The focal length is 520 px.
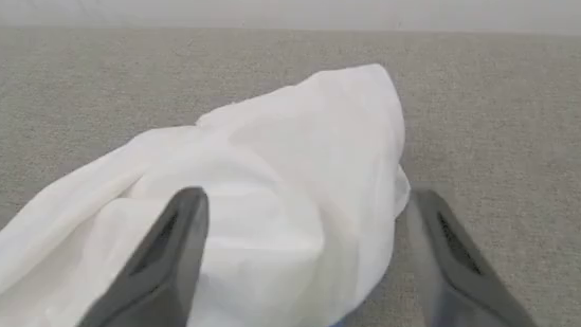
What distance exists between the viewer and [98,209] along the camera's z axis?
223 millimetres

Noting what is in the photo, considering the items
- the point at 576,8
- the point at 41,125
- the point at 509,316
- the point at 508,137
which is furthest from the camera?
the point at 576,8

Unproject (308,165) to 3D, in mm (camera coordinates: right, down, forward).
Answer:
(7, 1, 201)

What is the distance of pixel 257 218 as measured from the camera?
18.6 centimetres

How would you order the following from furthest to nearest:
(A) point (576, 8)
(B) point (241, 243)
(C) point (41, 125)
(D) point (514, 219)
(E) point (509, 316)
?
1. (A) point (576, 8)
2. (C) point (41, 125)
3. (D) point (514, 219)
4. (B) point (241, 243)
5. (E) point (509, 316)

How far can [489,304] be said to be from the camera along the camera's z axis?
0.079 meters

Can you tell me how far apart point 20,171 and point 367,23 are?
39.1 centimetres

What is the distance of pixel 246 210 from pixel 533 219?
0.509 ft

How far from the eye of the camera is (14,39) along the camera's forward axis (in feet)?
1.534

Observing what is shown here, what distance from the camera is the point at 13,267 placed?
213 millimetres

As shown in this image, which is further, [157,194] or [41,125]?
[41,125]

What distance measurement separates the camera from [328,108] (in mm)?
214

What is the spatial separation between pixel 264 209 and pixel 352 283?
0.043 meters

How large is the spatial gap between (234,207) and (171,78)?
218mm

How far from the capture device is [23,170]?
0.316 meters

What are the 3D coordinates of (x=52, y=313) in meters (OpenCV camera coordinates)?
(-0.089, 0.056, 0.201)

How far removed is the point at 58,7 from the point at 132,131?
15.31 inches

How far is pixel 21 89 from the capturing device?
0.388 metres

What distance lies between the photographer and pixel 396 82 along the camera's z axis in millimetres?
359

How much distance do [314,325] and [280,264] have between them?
3.1 centimetres

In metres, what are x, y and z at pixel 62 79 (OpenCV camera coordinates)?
(-0.170, -0.063, 0.394)

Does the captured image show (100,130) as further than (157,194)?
Yes

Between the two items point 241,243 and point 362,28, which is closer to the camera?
point 241,243
